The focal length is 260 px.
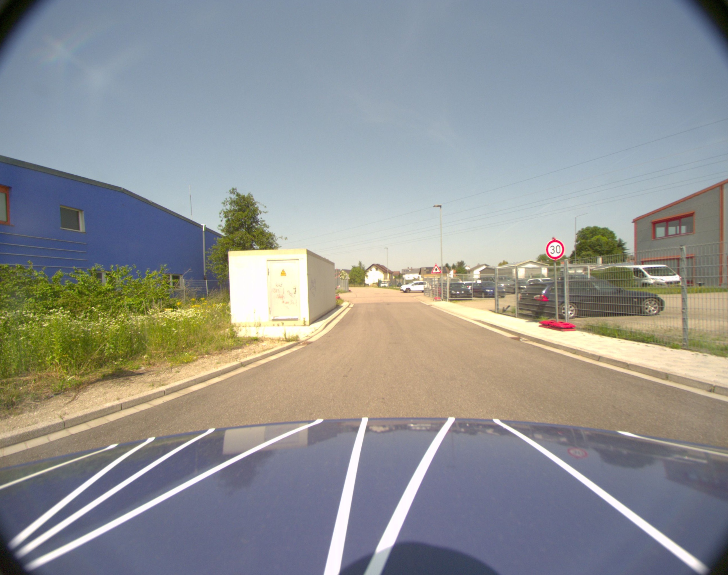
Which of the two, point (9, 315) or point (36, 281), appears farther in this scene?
point (36, 281)

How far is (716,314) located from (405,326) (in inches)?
445

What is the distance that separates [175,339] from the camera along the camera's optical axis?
6.19 m

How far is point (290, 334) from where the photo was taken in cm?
894

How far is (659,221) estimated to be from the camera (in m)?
21.7

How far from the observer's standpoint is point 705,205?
18.6 meters

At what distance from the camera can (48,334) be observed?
4639 millimetres

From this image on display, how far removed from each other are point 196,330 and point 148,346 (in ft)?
3.88

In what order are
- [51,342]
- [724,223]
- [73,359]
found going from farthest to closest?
[724,223], [73,359], [51,342]

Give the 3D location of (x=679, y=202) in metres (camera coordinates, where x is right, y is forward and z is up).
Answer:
(24.85, 20.25, 6.95)

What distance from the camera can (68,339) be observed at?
4.78 meters

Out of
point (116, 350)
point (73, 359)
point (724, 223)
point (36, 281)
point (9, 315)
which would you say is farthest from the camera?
point (724, 223)

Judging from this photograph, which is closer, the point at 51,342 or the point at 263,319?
the point at 51,342

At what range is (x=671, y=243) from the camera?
2095 centimetres

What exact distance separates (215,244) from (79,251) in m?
11.2

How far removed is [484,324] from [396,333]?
3.62m

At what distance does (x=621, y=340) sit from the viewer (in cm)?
626

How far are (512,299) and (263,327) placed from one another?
9.91m

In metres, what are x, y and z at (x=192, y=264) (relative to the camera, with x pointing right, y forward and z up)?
(-14.38, 21.28, 2.17)

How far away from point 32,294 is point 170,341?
6930 millimetres

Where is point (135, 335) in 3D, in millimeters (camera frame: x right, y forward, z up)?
(-5408, 6010, -1051)

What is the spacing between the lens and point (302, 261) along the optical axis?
945 centimetres

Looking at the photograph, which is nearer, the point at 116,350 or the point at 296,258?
the point at 116,350
